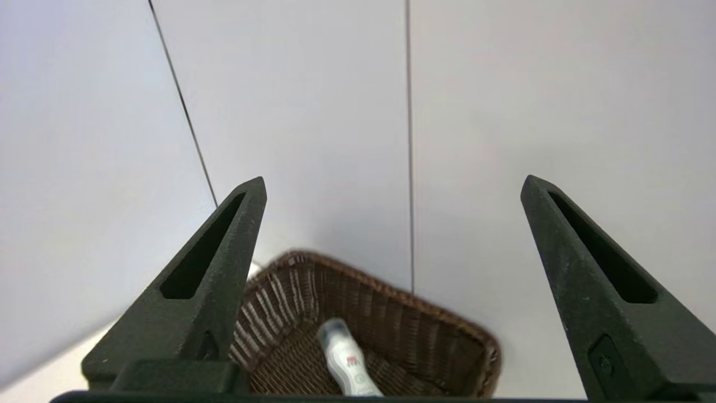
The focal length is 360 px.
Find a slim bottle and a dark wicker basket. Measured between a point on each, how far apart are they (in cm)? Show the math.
Slim bottle: pixel (349, 359), depth ≈ 40.7 cm
Dark wicker basket: pixel (414, 330), depth ≈ 41.3 cm
Difference across the image ≈ 7.9 cm
Depth difference = 41.3 - 40.7 = 0.6 cm
Total distance = sqrt(difference across the image^2 + depth difference^2) = sqrt(7.9^2 + 0.6^2) = 7.9 cm
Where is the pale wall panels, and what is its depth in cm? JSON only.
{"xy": [470, 112], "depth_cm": 27.4}
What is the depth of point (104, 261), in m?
0.521
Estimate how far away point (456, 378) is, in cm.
39.3
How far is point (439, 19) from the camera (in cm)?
25.5
